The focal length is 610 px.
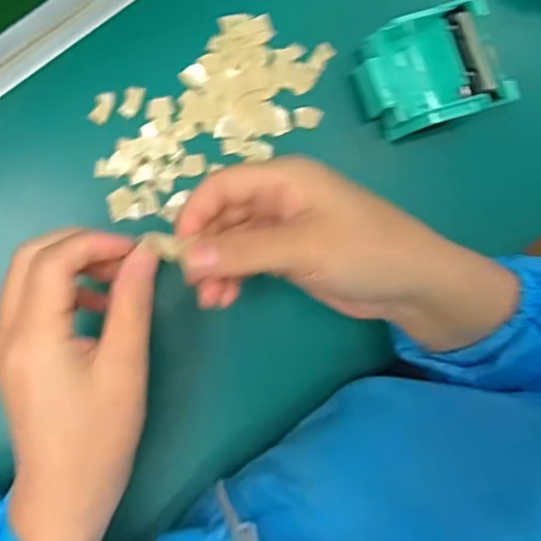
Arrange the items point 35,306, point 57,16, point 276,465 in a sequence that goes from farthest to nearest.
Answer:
point 57,16 > point 276,465 > point 35,306

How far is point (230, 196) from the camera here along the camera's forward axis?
1.031 ft

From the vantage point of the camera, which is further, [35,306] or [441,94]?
[441,94]

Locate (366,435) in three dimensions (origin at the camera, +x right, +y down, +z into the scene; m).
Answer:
(0.045, 0.080, 0.333)

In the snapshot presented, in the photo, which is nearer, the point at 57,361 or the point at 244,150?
the point at 57,361

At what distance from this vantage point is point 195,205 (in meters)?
0.310

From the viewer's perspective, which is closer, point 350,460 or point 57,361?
point 57,361

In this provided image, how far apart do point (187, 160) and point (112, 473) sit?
0.204m

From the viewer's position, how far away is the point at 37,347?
0.866ft

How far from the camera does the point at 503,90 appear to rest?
400mm

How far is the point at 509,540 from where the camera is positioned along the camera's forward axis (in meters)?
0.259

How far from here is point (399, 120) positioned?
0.404 meters

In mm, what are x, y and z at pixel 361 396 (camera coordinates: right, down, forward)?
(47, 67, 362)

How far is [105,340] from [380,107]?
9.30 inches

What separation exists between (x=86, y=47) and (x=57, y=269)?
201mm

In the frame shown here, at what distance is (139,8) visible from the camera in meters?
0.401

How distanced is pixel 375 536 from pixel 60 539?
13.7 cm

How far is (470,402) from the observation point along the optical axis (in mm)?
324

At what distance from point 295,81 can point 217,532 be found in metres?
0.277

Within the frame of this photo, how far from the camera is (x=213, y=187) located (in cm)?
31.0

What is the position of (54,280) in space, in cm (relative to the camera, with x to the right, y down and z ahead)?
(-9.8, 0.5, 26.9)

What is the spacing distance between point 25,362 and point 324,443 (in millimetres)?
160

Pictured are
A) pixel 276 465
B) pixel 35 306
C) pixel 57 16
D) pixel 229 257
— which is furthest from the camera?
pixel 57 16
